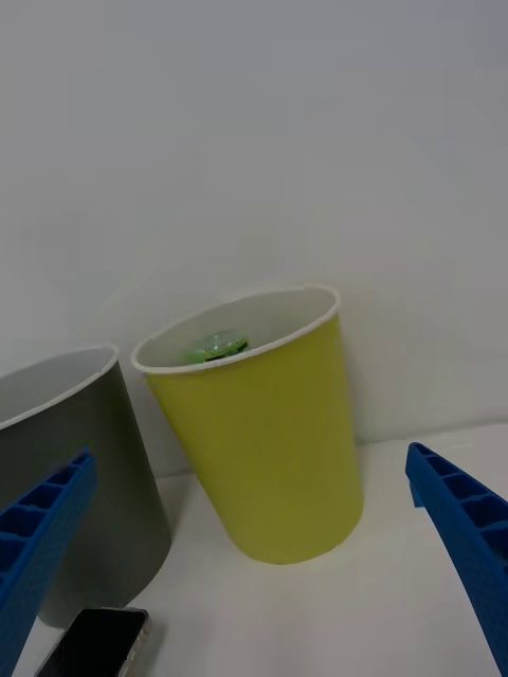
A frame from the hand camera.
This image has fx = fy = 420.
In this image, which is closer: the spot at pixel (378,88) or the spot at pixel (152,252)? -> The spot at pixel (378,88).
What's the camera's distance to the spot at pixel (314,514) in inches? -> About 15 inches.
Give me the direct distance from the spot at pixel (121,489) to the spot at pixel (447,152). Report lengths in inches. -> About 18 inches.
